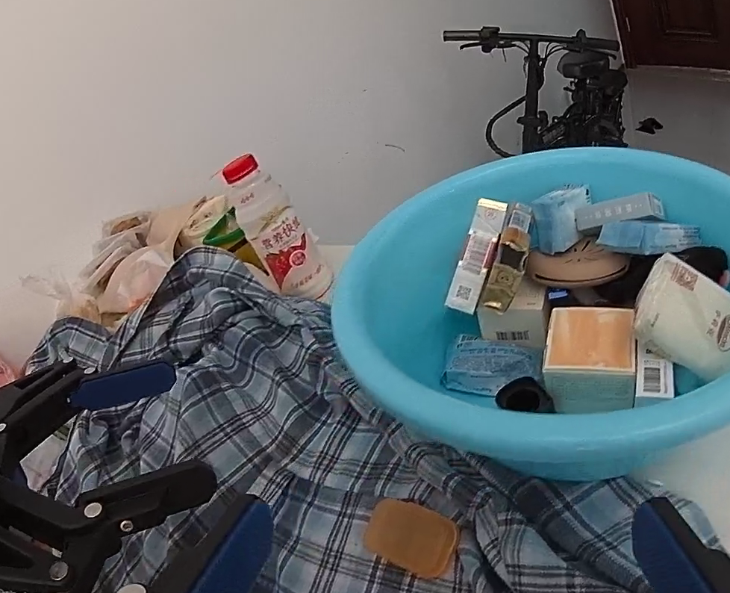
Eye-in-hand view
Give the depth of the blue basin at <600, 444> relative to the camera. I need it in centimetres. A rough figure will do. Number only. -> 15
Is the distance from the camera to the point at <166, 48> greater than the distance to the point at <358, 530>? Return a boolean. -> True
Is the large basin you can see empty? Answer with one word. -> No
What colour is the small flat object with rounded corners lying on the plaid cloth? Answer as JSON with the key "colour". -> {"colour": "brown"}
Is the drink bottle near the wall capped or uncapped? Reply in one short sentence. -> The drink bottle is capped.
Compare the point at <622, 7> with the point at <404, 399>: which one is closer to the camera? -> point at <404, 399>
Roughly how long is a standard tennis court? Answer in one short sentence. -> A standard tennis court is about 23.8 metres long.
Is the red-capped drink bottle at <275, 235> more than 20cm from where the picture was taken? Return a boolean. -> True
